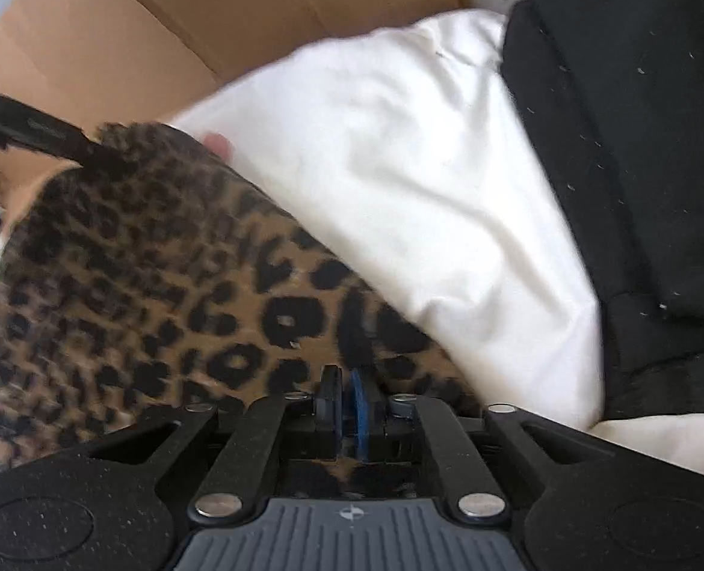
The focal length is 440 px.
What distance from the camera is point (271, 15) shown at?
300mm

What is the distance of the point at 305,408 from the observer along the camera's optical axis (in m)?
0.10

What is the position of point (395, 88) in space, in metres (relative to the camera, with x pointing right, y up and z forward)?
(0.025, 0.112, 0.234)

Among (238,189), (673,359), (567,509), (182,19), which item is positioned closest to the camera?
(567,509)

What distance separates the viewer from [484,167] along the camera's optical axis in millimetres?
188

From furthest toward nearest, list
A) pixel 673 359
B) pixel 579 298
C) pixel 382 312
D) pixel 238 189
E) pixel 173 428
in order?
pixel 238 189, pixel 382 312, pixel 579 298, pixel 673 359, pixel 173 428

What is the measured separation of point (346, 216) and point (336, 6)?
0.632 feet

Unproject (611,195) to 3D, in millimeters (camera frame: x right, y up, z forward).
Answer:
(95, 32, 139)

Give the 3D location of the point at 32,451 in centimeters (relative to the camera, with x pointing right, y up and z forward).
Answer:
(-20.2, -10.8, 21.2)

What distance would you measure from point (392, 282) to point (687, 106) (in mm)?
140

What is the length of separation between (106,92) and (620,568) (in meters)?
0.53

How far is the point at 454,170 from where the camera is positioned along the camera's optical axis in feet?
0.64

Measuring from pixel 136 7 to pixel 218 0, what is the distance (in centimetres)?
8.0

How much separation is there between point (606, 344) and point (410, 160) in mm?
128

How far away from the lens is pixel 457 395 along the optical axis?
0.14m

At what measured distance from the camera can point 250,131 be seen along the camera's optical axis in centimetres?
28.7

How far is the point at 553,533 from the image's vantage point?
4.7cm

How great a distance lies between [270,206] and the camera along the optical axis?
21.4cm

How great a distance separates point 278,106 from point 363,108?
0.07 meters

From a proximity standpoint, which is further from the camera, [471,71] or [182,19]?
[182,19]

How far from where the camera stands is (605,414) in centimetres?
12.2

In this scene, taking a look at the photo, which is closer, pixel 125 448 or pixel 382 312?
pixel 125 448

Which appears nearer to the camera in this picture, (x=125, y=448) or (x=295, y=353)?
(x=125, y=448)
